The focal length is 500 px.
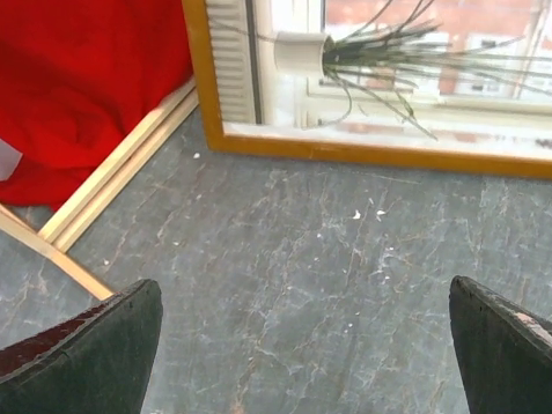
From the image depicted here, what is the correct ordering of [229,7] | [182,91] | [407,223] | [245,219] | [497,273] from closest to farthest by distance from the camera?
[229,7] < [497,273] < [407,223] < [245,219] < [182,91]

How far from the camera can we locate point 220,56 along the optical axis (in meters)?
0.479

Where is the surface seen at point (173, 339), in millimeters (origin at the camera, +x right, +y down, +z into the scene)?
(-103, 133, 505)

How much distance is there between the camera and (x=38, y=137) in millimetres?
552

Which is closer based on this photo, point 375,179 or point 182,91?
point 375,179

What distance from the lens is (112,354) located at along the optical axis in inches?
4.45

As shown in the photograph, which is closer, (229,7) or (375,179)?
(229,7)

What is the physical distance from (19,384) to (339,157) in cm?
48.0

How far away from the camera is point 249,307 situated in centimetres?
50.7

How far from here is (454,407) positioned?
432 mm

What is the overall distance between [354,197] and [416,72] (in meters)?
0.147

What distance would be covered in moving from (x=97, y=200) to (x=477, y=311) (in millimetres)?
517

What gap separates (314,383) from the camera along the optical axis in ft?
1.519

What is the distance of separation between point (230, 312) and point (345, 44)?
0.920 ft

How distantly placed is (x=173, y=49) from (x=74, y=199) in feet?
0.621

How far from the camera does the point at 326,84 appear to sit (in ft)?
1.583

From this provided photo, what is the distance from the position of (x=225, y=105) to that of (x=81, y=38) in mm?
144

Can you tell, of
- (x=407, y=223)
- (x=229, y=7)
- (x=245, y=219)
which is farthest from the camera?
(x=245, y=219)

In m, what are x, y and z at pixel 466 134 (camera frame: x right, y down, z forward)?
(0.192, -0.072, 0.492)

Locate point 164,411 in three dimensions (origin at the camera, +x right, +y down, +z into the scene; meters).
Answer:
(-0.105, 0.195, 0.475)

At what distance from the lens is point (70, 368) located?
9.4 centimetres

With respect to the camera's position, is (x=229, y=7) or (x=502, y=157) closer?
(x=229, y=7)

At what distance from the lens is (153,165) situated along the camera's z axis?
0.601 m
